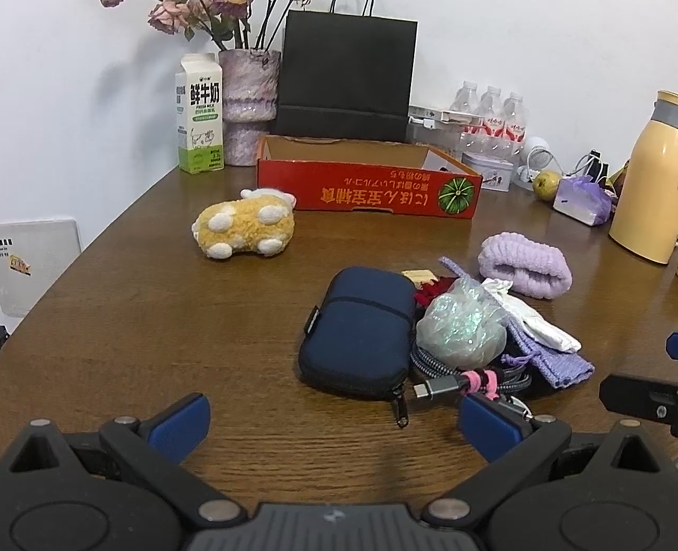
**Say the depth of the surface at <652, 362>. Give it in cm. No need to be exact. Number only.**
30

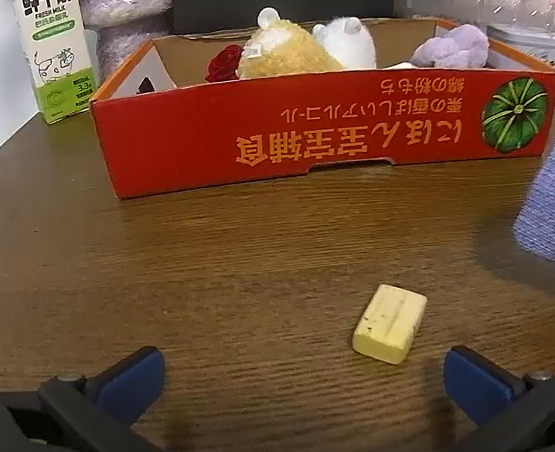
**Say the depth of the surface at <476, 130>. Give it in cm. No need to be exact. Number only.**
29

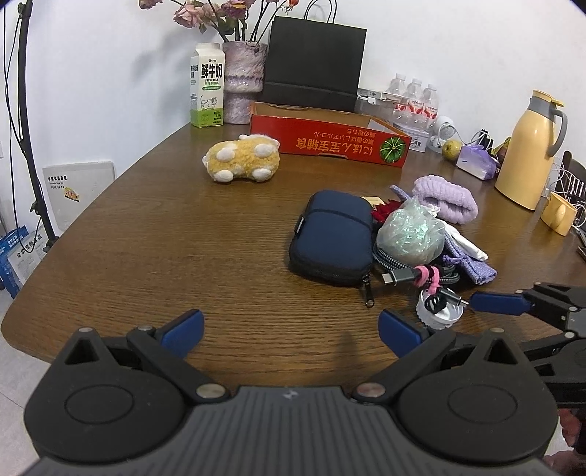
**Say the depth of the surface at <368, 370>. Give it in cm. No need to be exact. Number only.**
16

